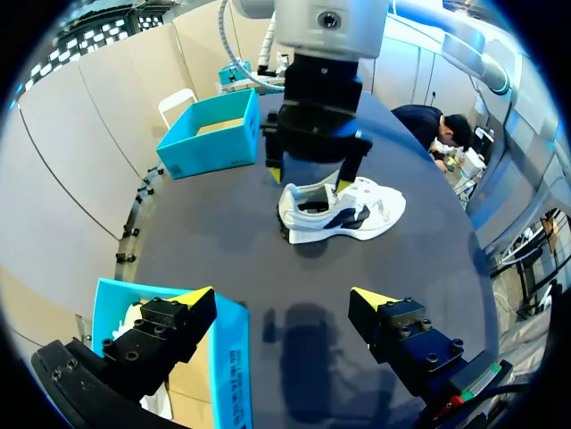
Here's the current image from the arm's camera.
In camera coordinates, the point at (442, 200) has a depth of 41cm.
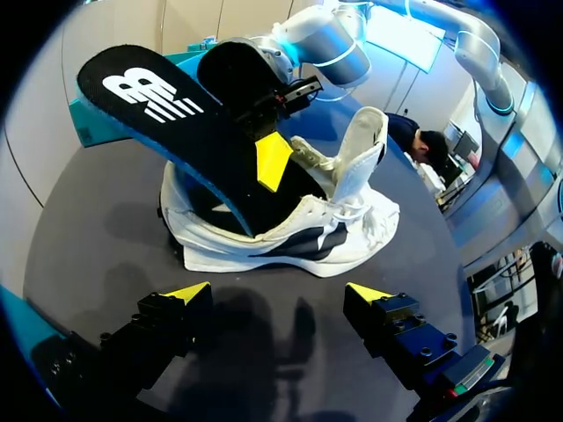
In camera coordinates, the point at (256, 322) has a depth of 17cm.
